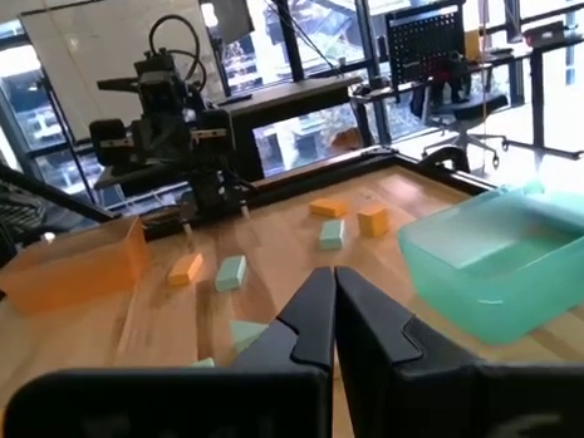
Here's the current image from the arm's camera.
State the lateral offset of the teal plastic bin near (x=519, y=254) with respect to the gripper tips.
22.1 centimeters right
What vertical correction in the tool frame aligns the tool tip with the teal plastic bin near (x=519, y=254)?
13.4 centimeters down
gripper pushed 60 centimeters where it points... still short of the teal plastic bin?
nope
